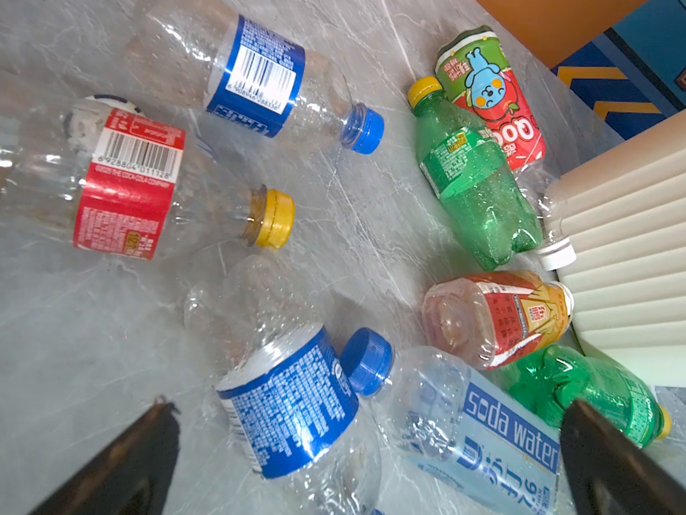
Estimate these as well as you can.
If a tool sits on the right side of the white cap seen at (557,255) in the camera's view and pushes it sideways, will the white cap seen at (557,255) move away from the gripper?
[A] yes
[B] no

[B] no

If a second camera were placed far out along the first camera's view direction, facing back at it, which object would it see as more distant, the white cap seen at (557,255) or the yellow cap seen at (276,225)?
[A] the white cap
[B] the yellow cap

[B] the yellow cap

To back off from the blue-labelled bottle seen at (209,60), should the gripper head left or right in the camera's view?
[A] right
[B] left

[A] right

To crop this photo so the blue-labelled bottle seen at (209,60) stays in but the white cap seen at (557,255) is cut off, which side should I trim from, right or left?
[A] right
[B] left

[A] right

